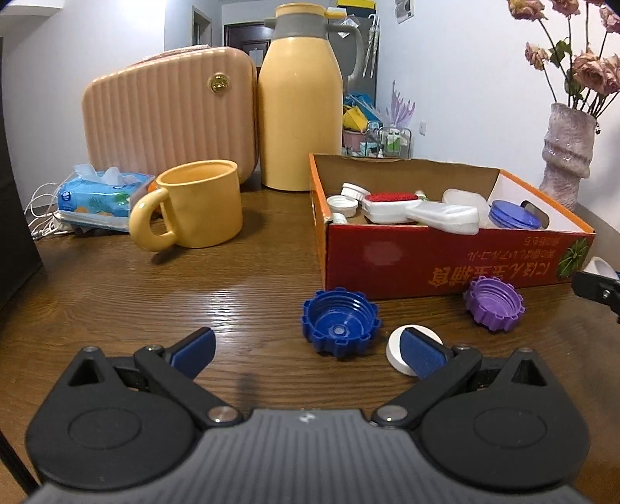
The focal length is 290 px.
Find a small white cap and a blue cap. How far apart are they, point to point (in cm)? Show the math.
Small white cap: pixel (390, 347), depth ≈ 18.3 cm
Blue cap: pixel (341, 322), depth ≈ 20.7 cm
Offset across the image ≈ 3.4 cm
Depth offset = 20.7 - 18.3 = 2.4 cm
Straight-line distance = √(offset across the image² + depth offset²) = √(3.4² + 2.4²) = 4.2 cm
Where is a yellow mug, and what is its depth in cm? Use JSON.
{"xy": [198, 196], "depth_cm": 27.6}
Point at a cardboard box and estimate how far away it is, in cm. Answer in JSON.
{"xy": [382, 261], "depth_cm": 21.1}
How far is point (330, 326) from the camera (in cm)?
20.6
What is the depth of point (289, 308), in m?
0.231
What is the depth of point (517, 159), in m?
0.861
